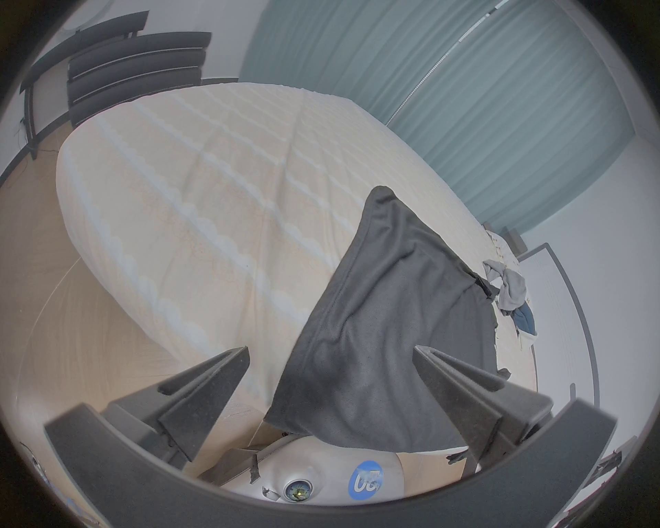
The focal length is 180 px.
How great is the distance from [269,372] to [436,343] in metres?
0.23

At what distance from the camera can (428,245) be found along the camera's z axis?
0.34 metres

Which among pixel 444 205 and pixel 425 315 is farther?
pixel 444 205

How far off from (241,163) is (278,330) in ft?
0.69

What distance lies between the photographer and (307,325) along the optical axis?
0.15 meters

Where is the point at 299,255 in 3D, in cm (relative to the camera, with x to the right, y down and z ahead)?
(-3.1, -0.8, 18.7)

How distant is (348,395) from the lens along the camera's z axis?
138 mm

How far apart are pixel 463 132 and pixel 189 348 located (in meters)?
1.82

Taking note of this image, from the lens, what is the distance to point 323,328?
158 millimetres

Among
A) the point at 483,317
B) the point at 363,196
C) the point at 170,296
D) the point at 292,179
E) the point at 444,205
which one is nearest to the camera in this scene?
the point at 170,296

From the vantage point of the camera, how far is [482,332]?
333 mm

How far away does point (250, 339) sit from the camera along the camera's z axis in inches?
5.04

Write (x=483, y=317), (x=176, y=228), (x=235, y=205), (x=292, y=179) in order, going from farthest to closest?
1. (x=483, y=317)
2. (x=292, y=179)
3. (x=235, y=205)
4. (x=176, y=228)

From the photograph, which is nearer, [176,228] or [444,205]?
[176,228]

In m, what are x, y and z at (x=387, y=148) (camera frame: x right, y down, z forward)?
(0.228, -0.449, 0.605)

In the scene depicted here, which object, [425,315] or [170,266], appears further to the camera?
[425,315]

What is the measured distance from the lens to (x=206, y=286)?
12.7 cm

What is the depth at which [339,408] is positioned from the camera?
13.0 cm

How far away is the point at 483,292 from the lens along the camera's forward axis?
401 millimetres

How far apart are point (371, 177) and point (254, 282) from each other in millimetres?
343

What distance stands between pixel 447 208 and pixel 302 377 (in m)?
0.81

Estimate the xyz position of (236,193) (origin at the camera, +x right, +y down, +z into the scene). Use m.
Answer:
(-0.104, -0.079, 0.179)

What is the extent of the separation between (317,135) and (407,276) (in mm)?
349
